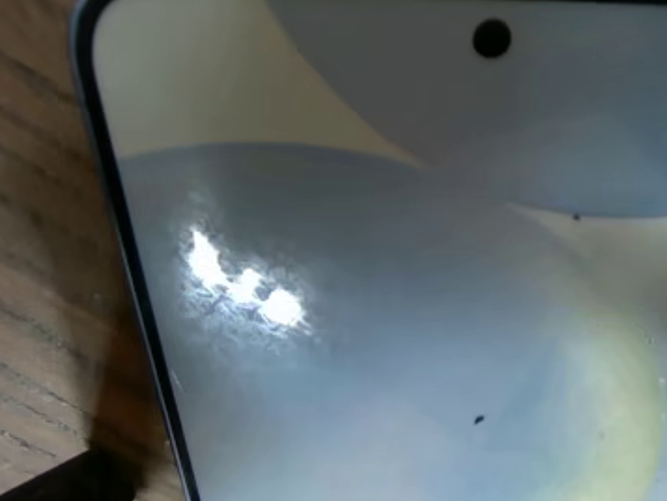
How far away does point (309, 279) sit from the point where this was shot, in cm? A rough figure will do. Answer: 7 centimeters
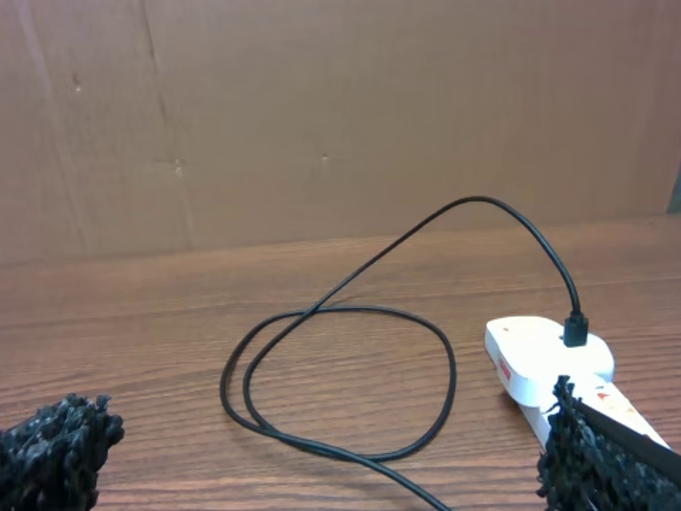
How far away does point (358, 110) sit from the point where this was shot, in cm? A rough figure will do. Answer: 57 centimeters
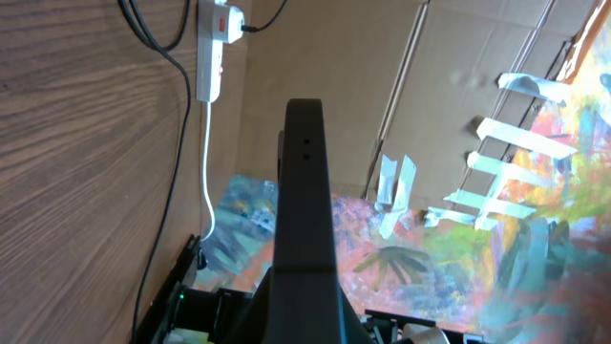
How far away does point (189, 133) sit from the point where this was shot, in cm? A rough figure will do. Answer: 50 centimeters
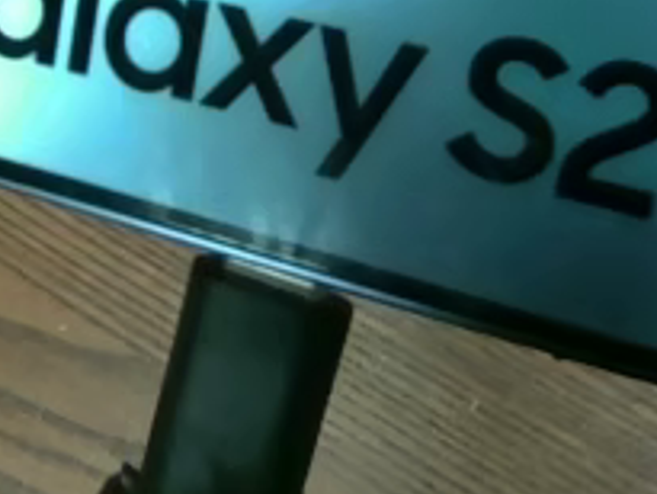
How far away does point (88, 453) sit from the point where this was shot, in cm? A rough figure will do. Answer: 26 centimeters
